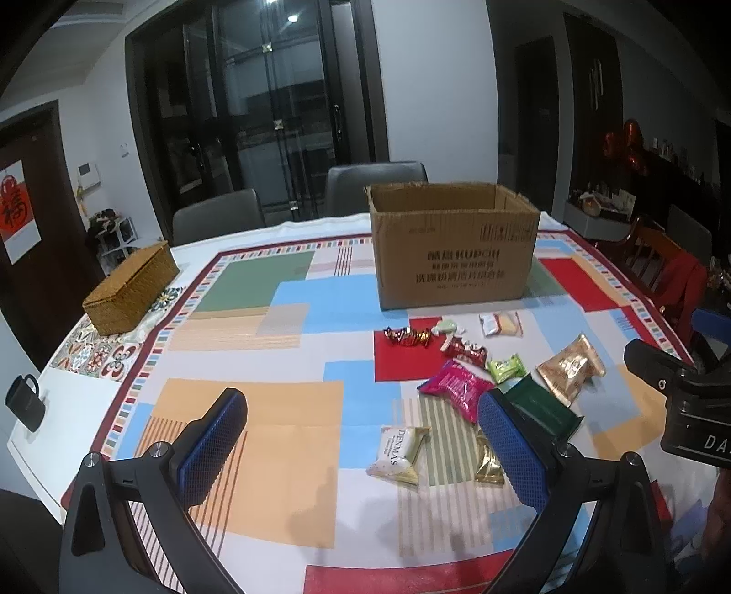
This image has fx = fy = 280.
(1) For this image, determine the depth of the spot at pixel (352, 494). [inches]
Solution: 8.3 inches
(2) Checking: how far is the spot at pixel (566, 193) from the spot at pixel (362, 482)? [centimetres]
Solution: 279.6 centimetres
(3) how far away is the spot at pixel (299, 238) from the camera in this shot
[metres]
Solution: 0.672 metres
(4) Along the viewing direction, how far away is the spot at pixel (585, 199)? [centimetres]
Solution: 161.4 centimetres
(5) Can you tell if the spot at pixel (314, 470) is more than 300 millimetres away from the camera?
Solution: no
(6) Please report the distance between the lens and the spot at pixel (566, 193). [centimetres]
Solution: 190.3 centimetres
